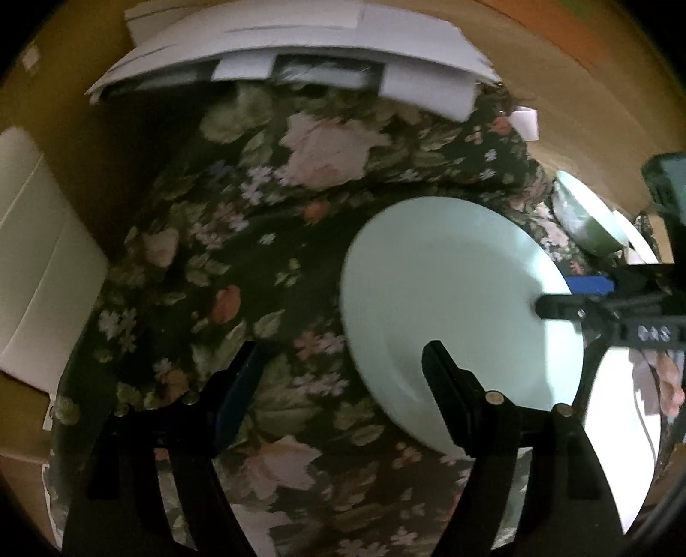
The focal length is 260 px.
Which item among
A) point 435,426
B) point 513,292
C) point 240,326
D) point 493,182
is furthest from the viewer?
point 493,182

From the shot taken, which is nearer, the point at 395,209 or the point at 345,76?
the point at 345,76

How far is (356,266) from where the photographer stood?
0.469ft

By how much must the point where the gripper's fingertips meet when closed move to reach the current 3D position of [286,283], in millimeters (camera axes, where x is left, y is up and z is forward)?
(33, 31, 19)

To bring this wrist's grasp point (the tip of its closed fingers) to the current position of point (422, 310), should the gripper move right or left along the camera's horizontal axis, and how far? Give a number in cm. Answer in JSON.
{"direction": "right", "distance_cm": 4.5}

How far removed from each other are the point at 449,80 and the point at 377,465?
172 mm

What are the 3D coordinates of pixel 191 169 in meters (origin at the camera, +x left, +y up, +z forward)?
(0.092, 0.065, 0.130)

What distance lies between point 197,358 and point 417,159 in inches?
7.01

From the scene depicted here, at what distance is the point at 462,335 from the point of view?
0.14 m

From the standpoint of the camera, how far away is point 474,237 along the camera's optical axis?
0.580ft

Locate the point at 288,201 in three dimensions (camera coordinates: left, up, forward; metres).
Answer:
(0.036, 0.050, 0.169)

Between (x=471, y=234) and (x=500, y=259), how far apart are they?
0.100ft

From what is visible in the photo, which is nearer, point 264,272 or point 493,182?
point 264,272

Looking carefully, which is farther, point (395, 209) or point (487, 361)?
point (395, 209)

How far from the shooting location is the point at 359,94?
0.376ft

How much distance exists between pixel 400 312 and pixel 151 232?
15.2 cm

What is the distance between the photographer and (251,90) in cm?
10.2

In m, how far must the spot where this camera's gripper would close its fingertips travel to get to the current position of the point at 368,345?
0.01

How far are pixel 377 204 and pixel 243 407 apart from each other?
0.16 m

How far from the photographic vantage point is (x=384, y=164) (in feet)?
0.50

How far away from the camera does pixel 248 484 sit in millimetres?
87

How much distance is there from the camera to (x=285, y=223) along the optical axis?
172mm

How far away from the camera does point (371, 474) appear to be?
3.86 inches

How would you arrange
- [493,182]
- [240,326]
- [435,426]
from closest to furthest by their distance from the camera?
[435,426], [240,326], [493,182]

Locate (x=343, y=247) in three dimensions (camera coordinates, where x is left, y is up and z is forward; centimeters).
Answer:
(0.0, 1.8, 16.7)

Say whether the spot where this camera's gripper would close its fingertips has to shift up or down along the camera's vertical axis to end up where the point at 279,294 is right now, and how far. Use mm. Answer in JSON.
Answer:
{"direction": "up", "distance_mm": 24}

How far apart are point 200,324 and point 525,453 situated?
211 mm
